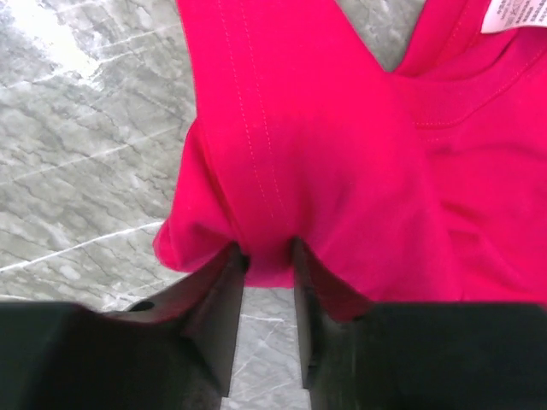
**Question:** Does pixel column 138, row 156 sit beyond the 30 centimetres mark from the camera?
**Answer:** nope

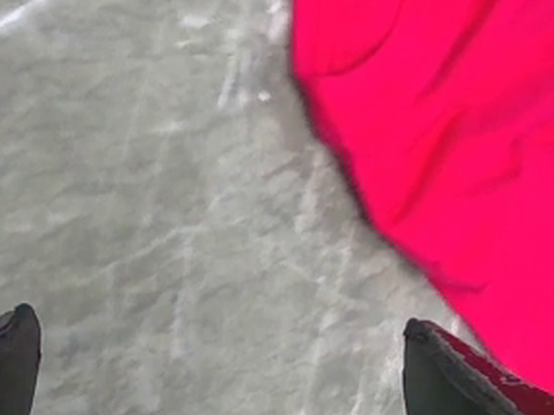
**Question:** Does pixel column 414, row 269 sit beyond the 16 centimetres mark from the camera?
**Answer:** yep

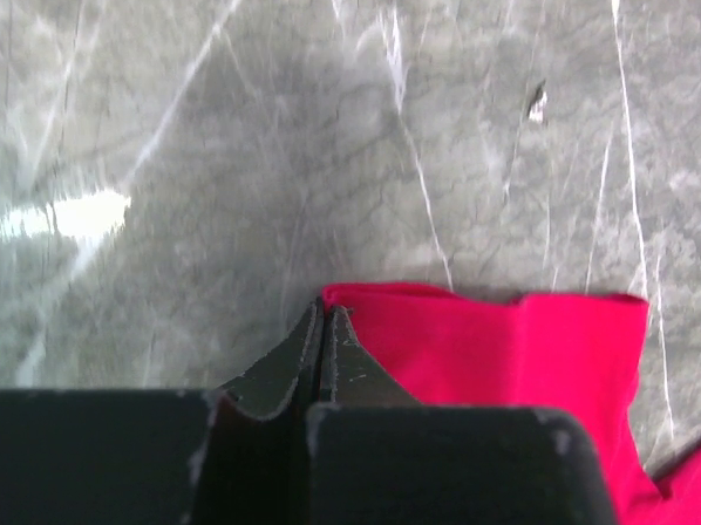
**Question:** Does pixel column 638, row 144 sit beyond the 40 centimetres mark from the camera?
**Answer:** nope

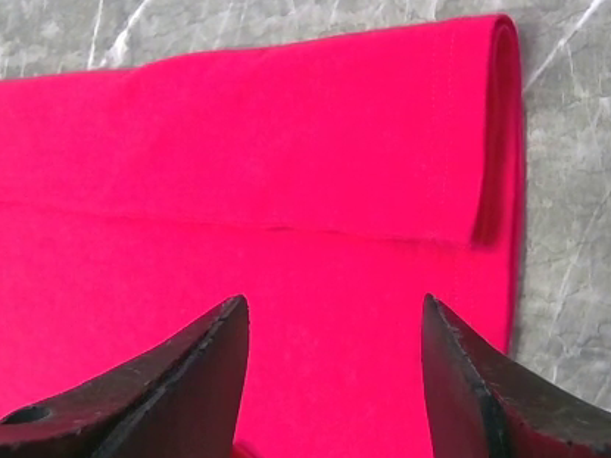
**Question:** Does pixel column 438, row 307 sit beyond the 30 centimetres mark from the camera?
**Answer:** nope

